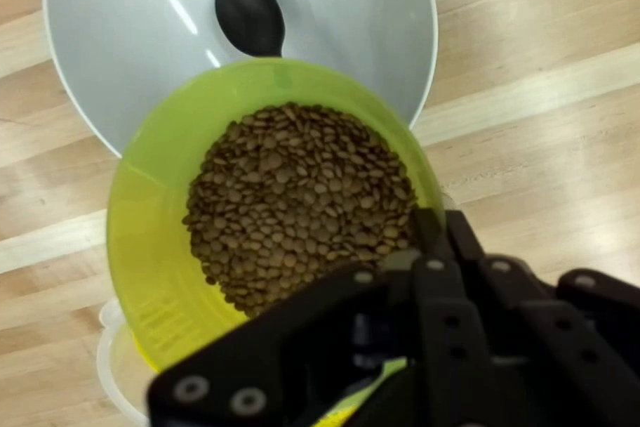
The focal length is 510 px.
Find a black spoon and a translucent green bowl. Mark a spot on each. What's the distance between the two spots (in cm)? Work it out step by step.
Black spoon: pixel (250, 14), depth ≈ 27.7 cm
Translucent green bowl: pixel (142, 220), depth ≈ 19.8 cm
Difference in the image plane ≈ 11.0 cm
Depth difference = 27.7 - 19.8 = 7.9 cm
Distance = sqrt(difference in the image plane^2 + depth difference^2) = sqrt(11.0^2 + 7.9^2) = 13.5 cm
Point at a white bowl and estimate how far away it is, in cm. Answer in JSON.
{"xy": [124, 31], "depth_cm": 26.2}
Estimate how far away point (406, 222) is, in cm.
19.5
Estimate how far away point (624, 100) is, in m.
0.326
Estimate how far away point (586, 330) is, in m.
0.096
